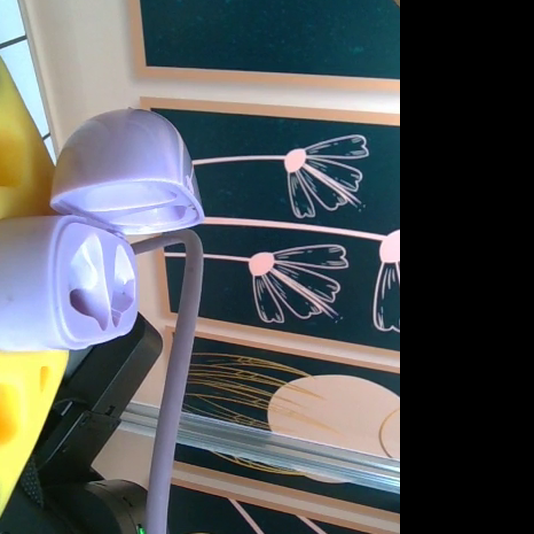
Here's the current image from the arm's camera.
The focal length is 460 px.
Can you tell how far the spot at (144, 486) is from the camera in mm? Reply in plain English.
Somewhere near 766 millimeters.
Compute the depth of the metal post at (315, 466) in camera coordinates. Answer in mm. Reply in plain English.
The camera is 770 millimeters from the metal post at (315, 466).
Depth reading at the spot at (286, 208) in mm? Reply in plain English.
537 millimeters from the camera.
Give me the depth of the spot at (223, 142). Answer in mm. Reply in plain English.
That's 511 millimeters.
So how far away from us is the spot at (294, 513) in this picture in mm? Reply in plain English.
Close to 722 millimeters.
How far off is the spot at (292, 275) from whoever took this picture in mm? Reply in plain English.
The depth is 590 millimeters.
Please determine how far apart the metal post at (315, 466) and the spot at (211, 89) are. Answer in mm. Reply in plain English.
roughly 636 millimeters
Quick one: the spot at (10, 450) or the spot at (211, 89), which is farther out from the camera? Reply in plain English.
The spot at (211, 89), by depth.
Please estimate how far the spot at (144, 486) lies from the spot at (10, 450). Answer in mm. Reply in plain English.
About 785 millimeters, straight-line.
